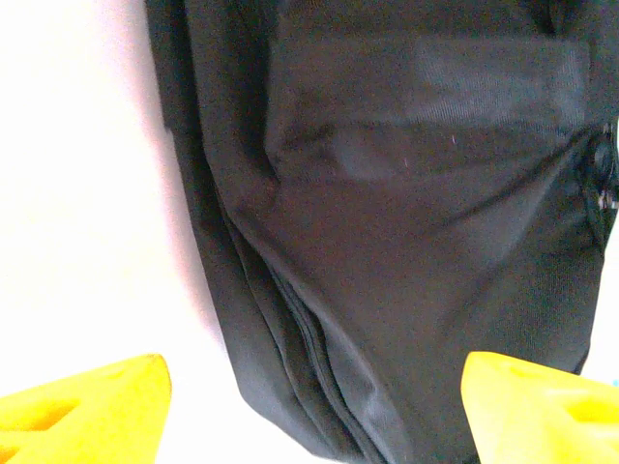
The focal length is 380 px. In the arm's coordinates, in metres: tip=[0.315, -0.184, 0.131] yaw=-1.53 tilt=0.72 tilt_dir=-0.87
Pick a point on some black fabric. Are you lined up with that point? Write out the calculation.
Black fabric: at (392, 188)
Where the gripper would land, going straight down: (187, 292)
Error right in the picture ≈ 0.108 m
Error up in the picture ≈ 0.052 m
Picture right, in the arm's axes = (cos(yaw), sin(yaw)) = (cos(-1.53), sin(-1.53)) = (0.041, -0.999)
Picture up, in the arm's axes = (-sin(yaw), cos(yaw)) = (0.999, 0.041)
Move = error right × picture right + error up × picture up = 0.108 × (0.041, -0.999) + 0.052 × (0.999, 0.041) = (0.056, -0.106) m
New position = tip + move = (0.315, -0.184) + (0.056, -0.106) = (0.371, -0.290) m
Length of the move = √(0.056² + (-0.106)²) = 0.120 m
Lined up (within 0.02 m)? 0.120 ≥ 0.02, so no
